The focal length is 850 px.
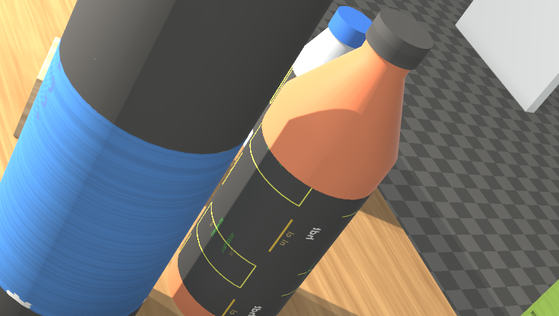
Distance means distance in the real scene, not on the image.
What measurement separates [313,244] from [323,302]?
0.12 metres

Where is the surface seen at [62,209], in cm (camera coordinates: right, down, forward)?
(-9.0, 2.1, 35.4)

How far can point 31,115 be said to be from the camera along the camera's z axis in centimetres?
36.3

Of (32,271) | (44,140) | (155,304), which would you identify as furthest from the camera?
(155,304)

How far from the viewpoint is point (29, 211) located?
0.36 metres

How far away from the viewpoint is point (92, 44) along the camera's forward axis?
0.32 meters

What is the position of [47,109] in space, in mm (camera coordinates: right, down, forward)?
(-94, -20, 346)

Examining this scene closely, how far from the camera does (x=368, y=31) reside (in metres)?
0.40

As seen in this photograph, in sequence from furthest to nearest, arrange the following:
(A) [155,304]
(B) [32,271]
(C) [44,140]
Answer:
1. (A) [155,304]
2. (B) [32,271]
3. (C) [44,140]

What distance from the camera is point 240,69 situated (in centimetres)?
31.2

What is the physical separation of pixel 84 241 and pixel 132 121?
0.07 m

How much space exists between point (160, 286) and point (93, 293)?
4.45 inches

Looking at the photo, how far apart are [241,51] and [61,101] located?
3.17 inches

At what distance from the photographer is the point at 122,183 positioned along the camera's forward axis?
34.1 centimetres

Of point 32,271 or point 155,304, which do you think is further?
point 155,304

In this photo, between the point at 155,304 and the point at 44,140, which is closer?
the point at 44,140

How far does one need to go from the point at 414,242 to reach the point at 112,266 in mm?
1674

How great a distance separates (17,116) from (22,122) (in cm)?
2.4

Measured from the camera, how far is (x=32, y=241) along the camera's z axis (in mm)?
369

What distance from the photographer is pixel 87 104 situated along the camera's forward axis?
1.075 ft

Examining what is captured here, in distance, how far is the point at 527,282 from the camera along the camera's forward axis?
6.914 feet

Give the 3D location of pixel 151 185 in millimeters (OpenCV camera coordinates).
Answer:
(-51, 11, 343)
